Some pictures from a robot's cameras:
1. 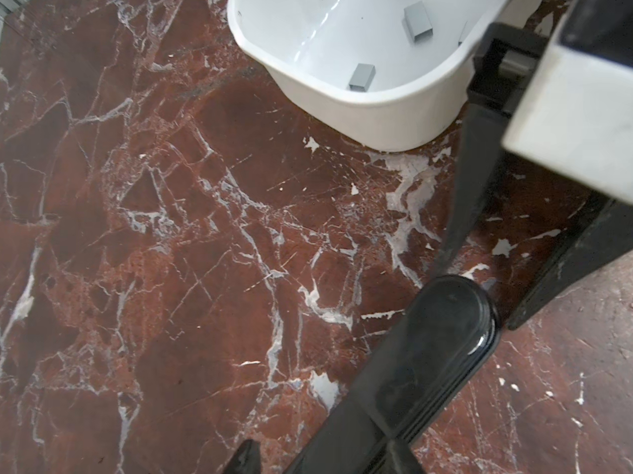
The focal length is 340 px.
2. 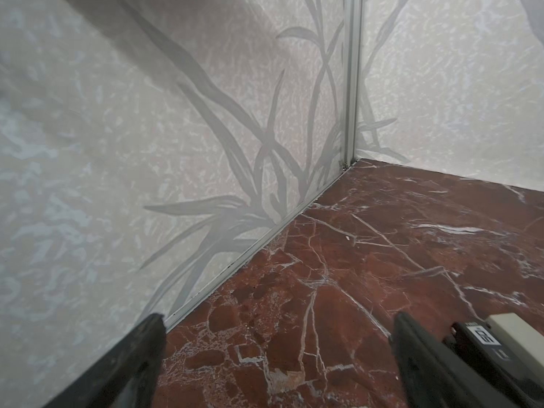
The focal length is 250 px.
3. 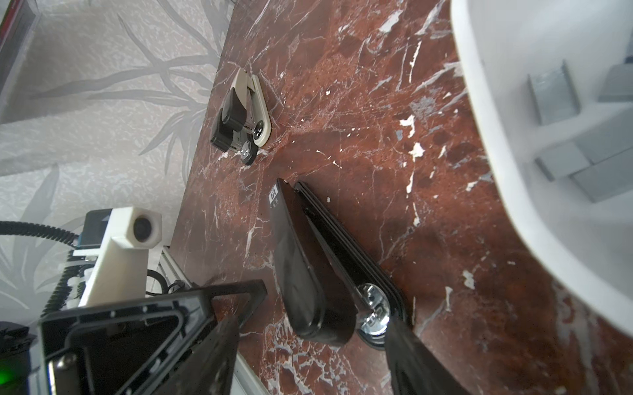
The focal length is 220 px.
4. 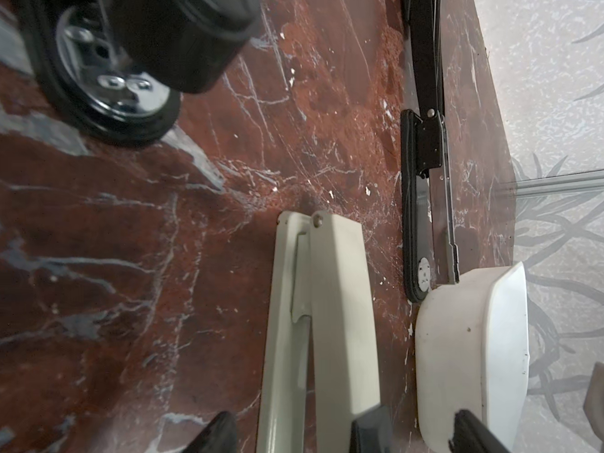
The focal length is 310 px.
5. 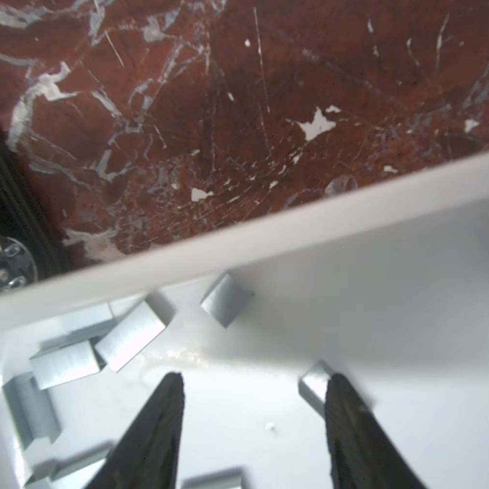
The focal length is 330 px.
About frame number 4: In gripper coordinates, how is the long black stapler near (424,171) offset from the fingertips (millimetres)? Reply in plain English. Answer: The TCP reaches the long black stapler near (424,171) after a tool-frame translation of 74 millimetres right, 27 millimetres up and 209 millimetres forward.
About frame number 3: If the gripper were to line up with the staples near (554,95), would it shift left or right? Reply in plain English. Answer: Aligning the TCP with the staples near (554,95) requires a shift to the right.
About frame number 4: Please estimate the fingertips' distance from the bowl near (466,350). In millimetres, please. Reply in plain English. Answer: Measured at the fingertips, my distance to the bowl near (466,350) is 175 millimetres.
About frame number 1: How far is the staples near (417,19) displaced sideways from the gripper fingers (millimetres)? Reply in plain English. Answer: The TCP must translate sideways to align with the staples near (417,19), by 69 millimetres right.
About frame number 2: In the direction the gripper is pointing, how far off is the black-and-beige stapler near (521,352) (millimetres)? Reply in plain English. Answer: The fingertips would draw even with the black-and-beige stapler near (521,352) after a forward move of 58 millimetres.
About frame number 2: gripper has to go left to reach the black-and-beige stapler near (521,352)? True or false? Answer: False
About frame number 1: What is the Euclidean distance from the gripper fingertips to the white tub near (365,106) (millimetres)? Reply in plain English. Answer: The separation between the fingertips and the white tub near (365,106) measures 144 millimetres.
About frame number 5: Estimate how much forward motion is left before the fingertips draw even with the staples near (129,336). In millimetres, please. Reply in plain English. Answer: Moving straight along its axis, the tool tip reaches the level of the staples near (129,336) after 26 millimetres.
